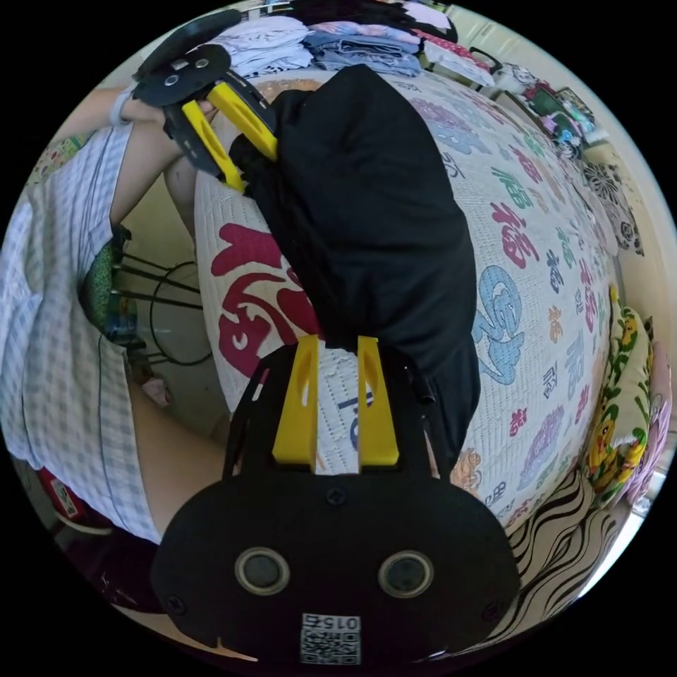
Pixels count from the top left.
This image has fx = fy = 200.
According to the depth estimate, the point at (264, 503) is 4.1 cm from the camera.
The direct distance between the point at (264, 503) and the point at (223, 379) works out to 15.5 cm.
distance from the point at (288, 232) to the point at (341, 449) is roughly 20.3 cm
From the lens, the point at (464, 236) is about 16.9 cm away.
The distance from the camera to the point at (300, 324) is 16.3 cm.
